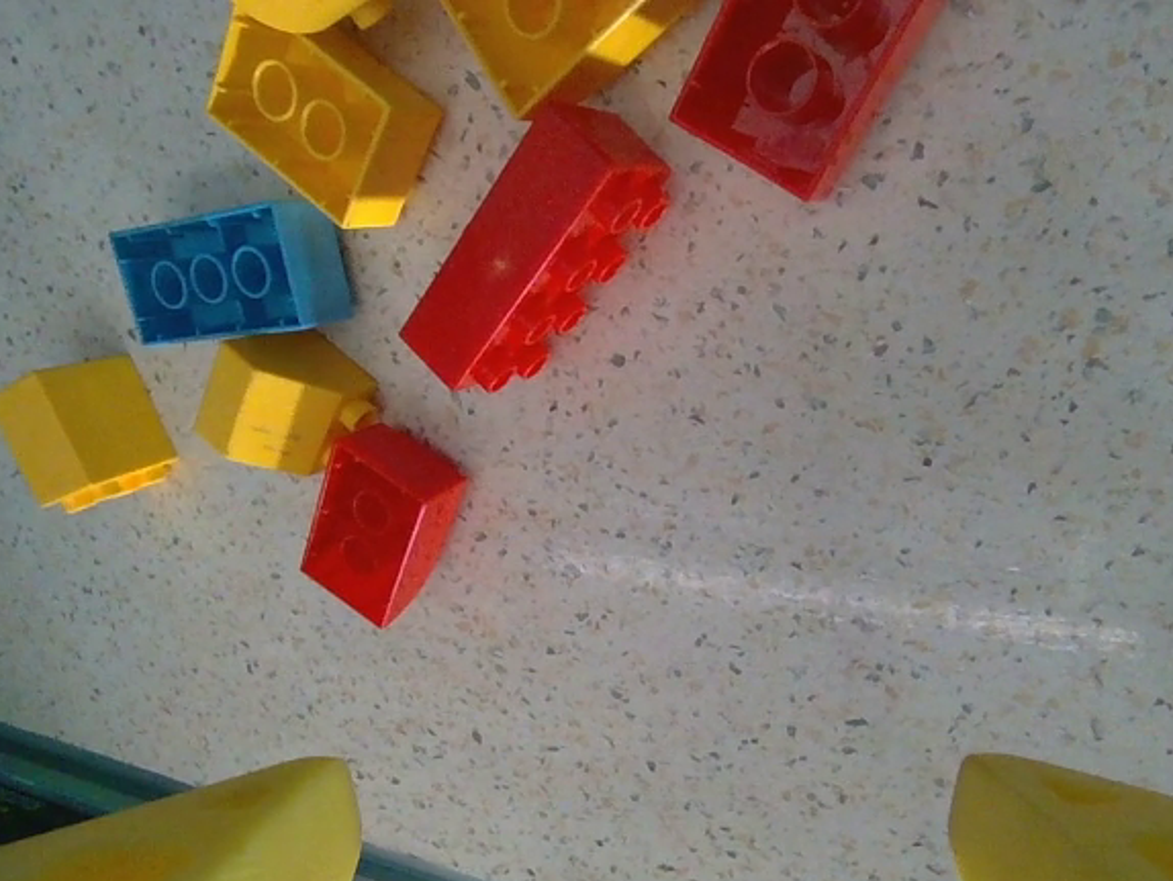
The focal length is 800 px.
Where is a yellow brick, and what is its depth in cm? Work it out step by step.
Position in the image: (86, 434)
Endpoints: (53, 369), (114, 496)
Apparent size = √((114 - 53)² + (496 - 369)²) = 141 px
True size ≈ 4.3 cm
Distance from the camera = focal length × true size / apparent size = 800 × 4.3 / 141 = 24.4 cm
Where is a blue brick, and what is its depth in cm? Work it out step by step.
Position in the image: (244, 270)
Endpoints: (220, 213), (243, 334)
Apparent size = √((243 - 220)² + (334 - 213)²) = 123 px
True size ≈ 3.1 cm
Distance from the camera = focal length × true size / apparent size = 800 × 3.1 / 123 = 20.2 cm
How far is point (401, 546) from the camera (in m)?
0.21
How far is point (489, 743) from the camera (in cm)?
26.1
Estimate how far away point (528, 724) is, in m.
0.25
